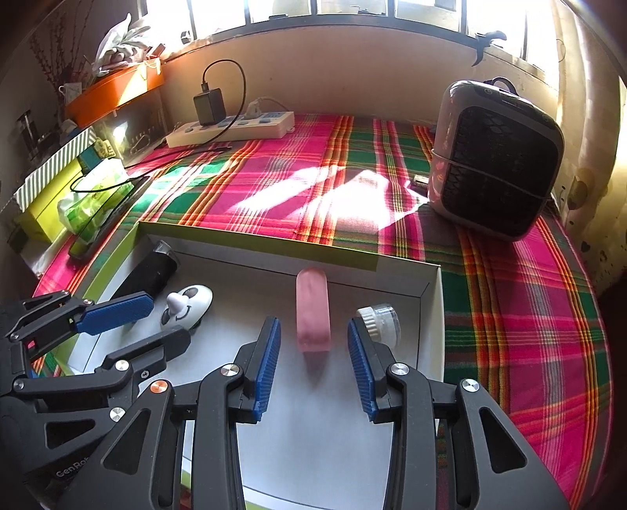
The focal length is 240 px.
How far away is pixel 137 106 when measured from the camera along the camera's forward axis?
1.128 ft

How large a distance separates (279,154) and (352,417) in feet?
0.99

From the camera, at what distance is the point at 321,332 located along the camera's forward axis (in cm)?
12.1

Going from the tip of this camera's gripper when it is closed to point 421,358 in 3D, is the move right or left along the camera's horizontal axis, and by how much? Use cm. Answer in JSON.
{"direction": "right", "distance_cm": 6.1}

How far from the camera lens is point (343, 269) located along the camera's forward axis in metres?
0.15

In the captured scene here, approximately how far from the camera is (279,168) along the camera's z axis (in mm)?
268

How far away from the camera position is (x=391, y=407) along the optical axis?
0.06m

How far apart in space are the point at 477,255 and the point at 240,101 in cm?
51.3

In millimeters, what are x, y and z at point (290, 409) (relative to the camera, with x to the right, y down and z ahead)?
(-11, 80, 114)

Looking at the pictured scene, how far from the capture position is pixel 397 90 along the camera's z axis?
1.117 feet

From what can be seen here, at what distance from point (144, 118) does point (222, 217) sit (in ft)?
1.48

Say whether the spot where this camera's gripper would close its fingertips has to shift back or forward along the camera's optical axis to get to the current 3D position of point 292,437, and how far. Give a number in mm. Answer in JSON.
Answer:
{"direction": "back", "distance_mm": 25}

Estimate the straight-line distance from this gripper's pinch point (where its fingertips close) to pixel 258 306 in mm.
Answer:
45

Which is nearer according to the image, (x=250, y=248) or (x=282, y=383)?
(x=282, y=383)

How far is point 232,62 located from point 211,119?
15.8 cm

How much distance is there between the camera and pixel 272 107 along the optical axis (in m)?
0.39

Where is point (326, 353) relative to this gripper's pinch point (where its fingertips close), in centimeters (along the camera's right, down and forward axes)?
(0.7, 1.6, 0.4)

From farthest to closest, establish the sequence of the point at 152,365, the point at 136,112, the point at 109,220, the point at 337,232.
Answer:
the point at 136,112 > the point at 109,220 > the point at 337,232 > the point at 152,365

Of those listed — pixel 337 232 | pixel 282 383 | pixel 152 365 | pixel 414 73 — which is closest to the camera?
pixel 152 365

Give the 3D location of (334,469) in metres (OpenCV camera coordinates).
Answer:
(0.012, 0.107, 0.091)

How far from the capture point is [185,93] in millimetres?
407

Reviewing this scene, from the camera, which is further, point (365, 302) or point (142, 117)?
point (142, 117)

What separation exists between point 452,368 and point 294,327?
0.10m

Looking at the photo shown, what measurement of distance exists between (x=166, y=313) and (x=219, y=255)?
0.06m

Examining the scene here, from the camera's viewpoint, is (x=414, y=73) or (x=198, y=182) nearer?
(x=198, y=182)

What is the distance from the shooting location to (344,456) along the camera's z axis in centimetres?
9.5

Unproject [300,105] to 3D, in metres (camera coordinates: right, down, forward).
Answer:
(-0.022, -0.315, 0.410)
